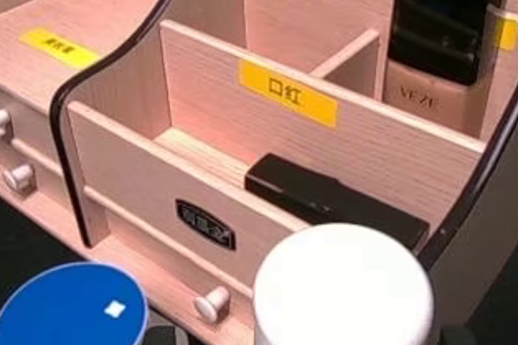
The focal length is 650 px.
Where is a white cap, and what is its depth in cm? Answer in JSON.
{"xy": [342, 296], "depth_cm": 12.6}
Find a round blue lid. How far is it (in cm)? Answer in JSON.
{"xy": [71, 324], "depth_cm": 22.7}
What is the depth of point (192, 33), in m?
0.288
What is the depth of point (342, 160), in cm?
26.5
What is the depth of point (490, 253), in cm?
27.0
